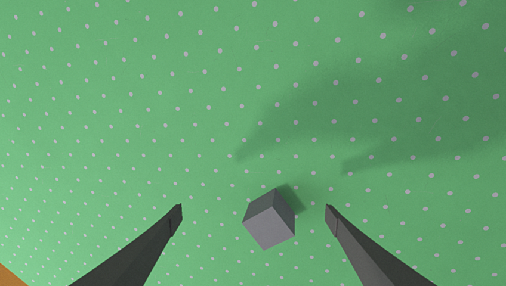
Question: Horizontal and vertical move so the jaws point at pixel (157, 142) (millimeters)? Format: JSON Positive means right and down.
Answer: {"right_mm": -101, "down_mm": -33}

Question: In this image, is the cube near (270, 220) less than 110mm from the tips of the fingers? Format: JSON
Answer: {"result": true}

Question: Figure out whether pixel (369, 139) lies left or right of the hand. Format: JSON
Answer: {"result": "right"}

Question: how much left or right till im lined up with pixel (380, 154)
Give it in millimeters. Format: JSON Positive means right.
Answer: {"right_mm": 110}

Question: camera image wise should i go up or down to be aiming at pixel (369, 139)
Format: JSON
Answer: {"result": "up"}

